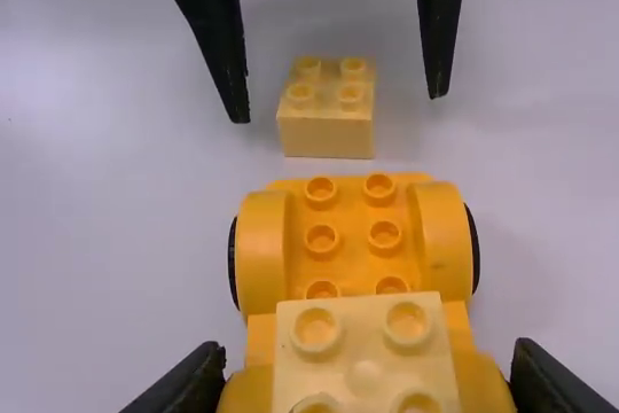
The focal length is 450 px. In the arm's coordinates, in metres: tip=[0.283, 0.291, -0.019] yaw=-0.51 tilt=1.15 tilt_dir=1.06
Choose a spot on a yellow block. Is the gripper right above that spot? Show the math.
Yellow block: pixel (378, 233)
Spot straight below the gripper: (371, 368)
Error right in the image ≈ 0.001 m
Error up in the image ≈ 0.036 m
Image right, in the arm's axes = (cos(yaw), sin(yaw)) = (cos(-0.51), sin(-0.51)) = (0.873, -0.488)
Image up, in the arm's axes = (-sin(yaw), cos(yaw)) = (0.488, 0.873)
Move = error right · image right + error up · image up = 0.001 · (0.873, -0.488) + 0.036 · (0.488, 0.873) = (0.018, 0.031) m
Target = tip + move = (0.283, 0.291) + (0.018, 0.031) = (0.301, 0.322) m
Length of the move = √(0.018² + 0.031²) = 0.036 m
Lined up (within 0.02 m)? 0.036 ≥ 0.02, so no
